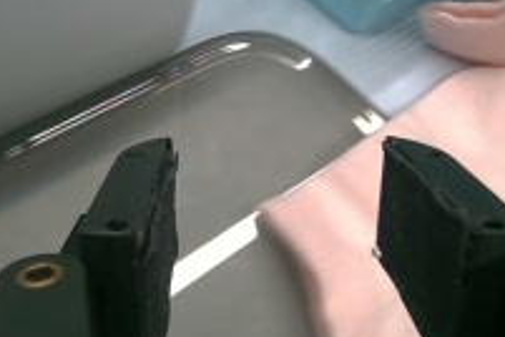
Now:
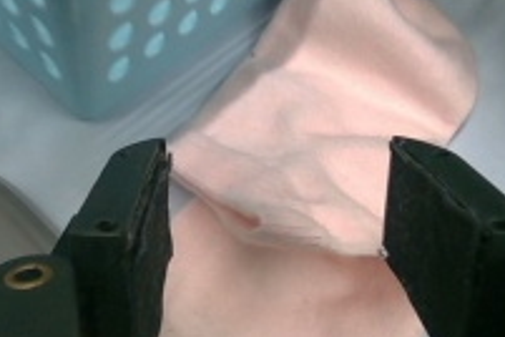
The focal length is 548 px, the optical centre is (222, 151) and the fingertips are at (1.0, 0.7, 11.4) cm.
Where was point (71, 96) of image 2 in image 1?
[351, 10]
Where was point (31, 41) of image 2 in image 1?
out of view
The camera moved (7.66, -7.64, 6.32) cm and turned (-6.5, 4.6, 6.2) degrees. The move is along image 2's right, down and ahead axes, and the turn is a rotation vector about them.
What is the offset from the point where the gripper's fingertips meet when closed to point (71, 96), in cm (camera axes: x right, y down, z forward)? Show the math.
In image 1: (351, 10)
Lens distortion: small
Corrected for the turn = (351, 10) rotated by (6.5, -4.6, -6.2) degrees = (290, -67)
Parallax in x = 290 - 71 = 219 px
Pixels from centre = 290 - 222 = 68 px
Depth = (focal length * move right - pixels from centre * move ahead) / parallax = (548 * 7.66 - 68 * 6.32) / 219 = (4197.68 - 429.76) / 219 = 3767.92 / 219 = 17.2 cm
Right of the camera = (x - centre x) * depth / focal length = (71 - 222) * 17.2 / 548 = -4.7 cm
Down from the camera = (y - centre y) * depth / focal length = (96 - 151) * 17.2 / 548 = -1.7 cm
From the fingertips = (right, down, depth) - fingertips = (-4.7, -1.7, 17.2) - (1.0, 0.7, 11.4) = (-5.7, -2.4, 5.8) cm
Is that point where the fingertips would close? no
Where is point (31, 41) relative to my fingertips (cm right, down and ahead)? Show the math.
In image 1: out of view, so can't triangulate
Depth by eye: about 16.3 cm
Right of the camera = (x - centre x) * depth / focal length = (31 - 222) * 16.3 / 548 = -5.7 cm
Down from the camera = (y - centre y) * depth / focal length = (41 - 151) * 16.3 / 548 = -3.3 cm
From the fingertips = (right, down, depth) - fingertips = (-5.7, -3.3, 16.3) - (1.0, 0.7, 11.4) = (-6.7, -4.0, 4.9) cm
Is that point where the fingertips would close? no
